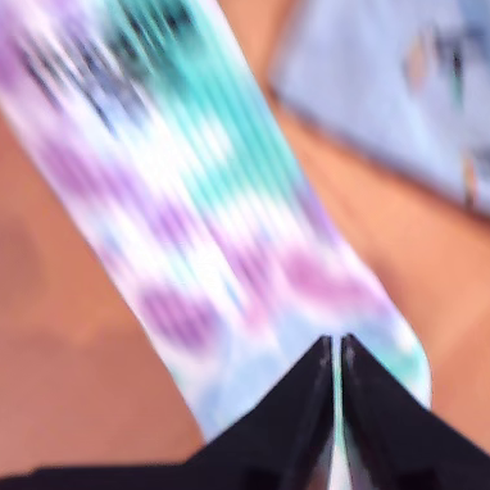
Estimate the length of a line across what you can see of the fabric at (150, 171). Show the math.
True size ≈ 7.3 cm
Opposite edges: (71, 217), (266, 105)
Size in the image = √((266 - 71)² + (217 - 105)²) = 225 px
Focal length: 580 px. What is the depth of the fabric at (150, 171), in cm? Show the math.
Depth = focal length · true size / size in the image = 580 · 7.3 / 225 = 18.8 cm
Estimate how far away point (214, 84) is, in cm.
18.6
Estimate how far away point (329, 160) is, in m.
0.207
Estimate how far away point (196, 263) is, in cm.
19.2
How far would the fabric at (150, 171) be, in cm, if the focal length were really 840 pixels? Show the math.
Depth = focal length · true size / size in the image = 840 · 7.3 / 225 = 27.3 cm
